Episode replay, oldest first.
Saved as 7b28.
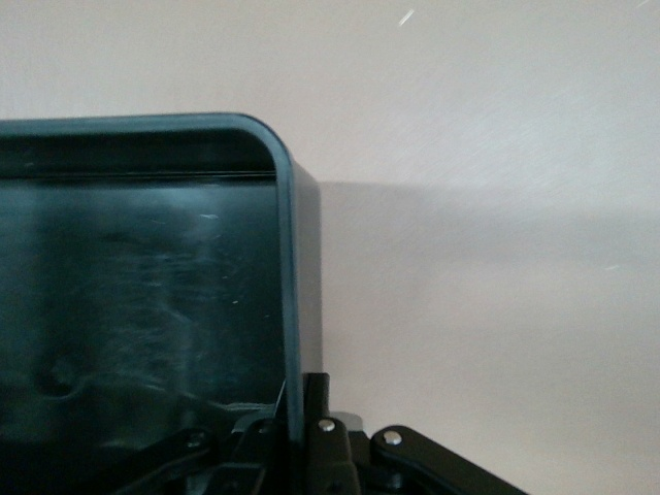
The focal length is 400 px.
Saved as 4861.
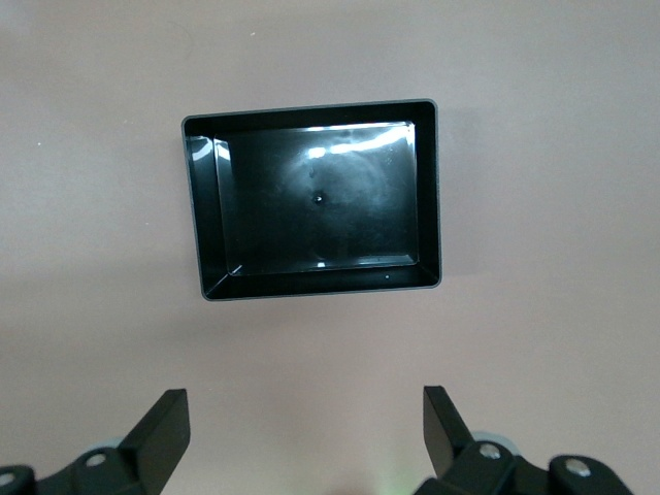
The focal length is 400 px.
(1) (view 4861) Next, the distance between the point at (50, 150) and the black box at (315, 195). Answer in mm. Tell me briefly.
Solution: I get 410 mm.
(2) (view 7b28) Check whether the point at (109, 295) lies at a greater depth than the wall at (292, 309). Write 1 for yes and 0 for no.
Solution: 1
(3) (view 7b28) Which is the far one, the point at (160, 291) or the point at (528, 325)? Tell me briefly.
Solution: The point at (528, 325) is deeper.
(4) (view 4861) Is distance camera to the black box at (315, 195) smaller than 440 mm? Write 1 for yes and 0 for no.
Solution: 0
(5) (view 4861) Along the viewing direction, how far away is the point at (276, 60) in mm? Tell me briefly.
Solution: Somewhere near 578 mm.
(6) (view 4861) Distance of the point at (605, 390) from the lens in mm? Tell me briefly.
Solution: 647 mm, roughly.
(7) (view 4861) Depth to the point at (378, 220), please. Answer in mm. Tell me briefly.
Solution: Its depth is about 613 mm.
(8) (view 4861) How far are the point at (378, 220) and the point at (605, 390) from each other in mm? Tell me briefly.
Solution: Roughly 468 mm.
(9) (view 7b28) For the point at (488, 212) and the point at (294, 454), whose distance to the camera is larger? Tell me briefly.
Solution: the point at (488, 212)
